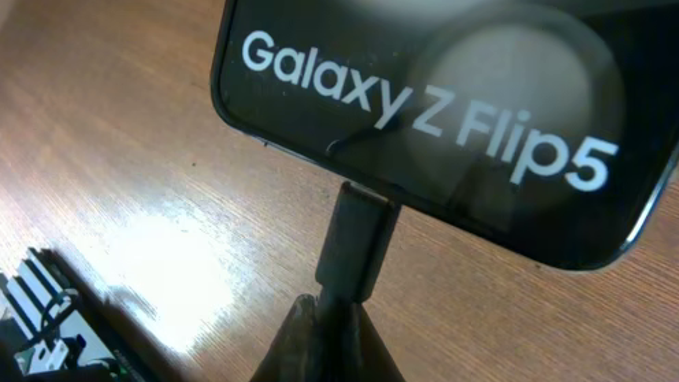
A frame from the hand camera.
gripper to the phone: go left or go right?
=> right
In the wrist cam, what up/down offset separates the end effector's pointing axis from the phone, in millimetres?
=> up: 57 mm
